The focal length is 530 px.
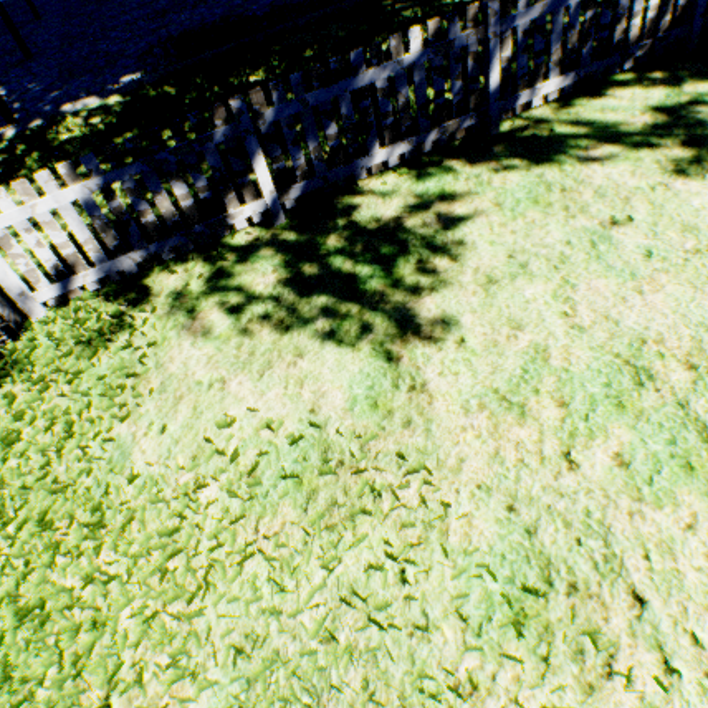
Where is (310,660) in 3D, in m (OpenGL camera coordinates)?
(-0.23, -1.50, -2.76)

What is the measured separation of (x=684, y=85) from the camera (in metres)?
5.45

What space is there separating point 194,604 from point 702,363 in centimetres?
333

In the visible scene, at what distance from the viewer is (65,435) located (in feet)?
12.8

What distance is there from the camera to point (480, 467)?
127 inches

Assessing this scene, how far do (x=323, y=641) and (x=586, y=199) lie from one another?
156 inches

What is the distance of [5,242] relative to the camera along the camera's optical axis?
14.4 ft

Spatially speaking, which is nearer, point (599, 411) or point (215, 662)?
point (215, 662)

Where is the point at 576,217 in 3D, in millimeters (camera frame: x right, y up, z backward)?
(1859, 1163, -4465)

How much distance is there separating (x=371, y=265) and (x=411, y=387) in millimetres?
1363

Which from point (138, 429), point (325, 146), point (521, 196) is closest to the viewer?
point (138, 429)

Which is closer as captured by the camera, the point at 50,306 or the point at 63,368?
the point at 63,368

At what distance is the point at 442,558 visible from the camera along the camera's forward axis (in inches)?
116

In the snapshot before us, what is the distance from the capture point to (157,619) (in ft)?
9.90

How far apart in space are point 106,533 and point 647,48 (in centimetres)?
690

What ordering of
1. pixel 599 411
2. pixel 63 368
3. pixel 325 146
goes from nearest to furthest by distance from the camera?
pixel 599 411 < pixel 63 368 < pixel 325 146

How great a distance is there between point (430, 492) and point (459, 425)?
474 millimetres

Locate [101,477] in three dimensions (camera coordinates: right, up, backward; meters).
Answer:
(-1.76, -0.84, -3.69)

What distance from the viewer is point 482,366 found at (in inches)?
145

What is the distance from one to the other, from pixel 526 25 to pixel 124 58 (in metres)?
8.92

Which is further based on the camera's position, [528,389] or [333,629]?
[528,389]

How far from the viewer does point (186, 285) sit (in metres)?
4.91

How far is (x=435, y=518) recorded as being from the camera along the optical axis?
3.06m
